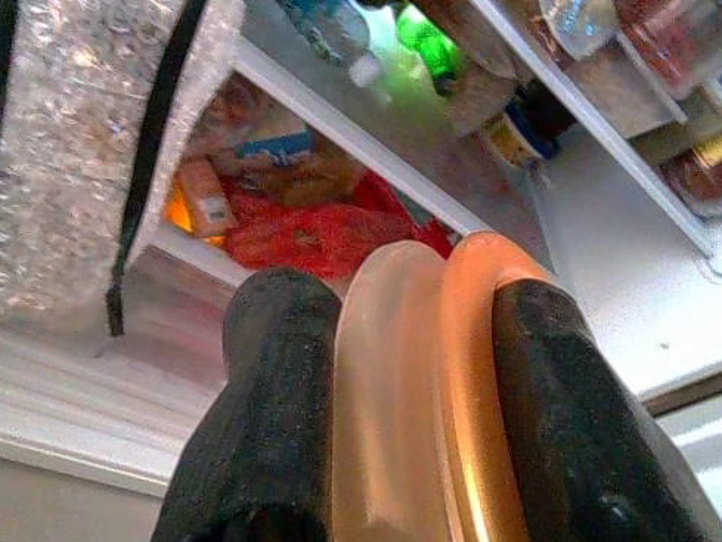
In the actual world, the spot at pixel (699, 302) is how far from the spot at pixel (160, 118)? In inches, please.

22.5 in

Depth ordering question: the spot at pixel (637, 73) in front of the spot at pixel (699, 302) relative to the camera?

yep

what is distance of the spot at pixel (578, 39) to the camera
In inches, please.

16.5 in

